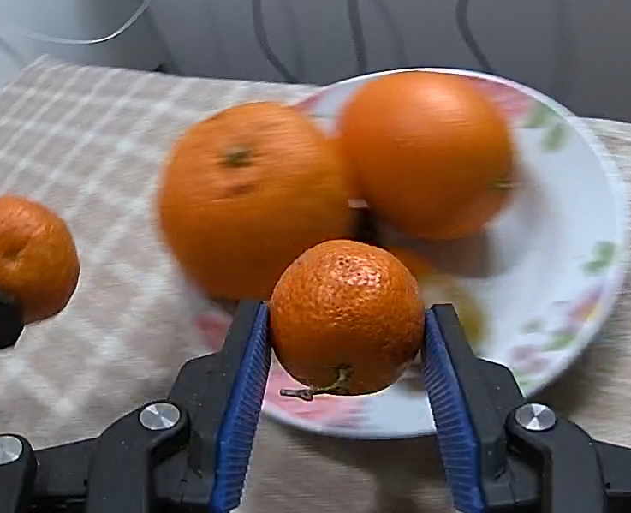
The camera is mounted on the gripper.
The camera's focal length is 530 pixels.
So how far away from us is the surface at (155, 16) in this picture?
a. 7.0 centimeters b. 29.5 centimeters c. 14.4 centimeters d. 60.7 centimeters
d
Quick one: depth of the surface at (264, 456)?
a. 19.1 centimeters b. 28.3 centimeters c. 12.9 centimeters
a
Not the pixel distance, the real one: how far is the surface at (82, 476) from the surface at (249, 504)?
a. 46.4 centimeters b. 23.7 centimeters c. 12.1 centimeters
c
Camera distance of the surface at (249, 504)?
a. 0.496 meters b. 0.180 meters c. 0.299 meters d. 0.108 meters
b
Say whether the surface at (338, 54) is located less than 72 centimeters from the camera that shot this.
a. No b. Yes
b
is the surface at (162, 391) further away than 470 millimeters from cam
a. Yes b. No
b
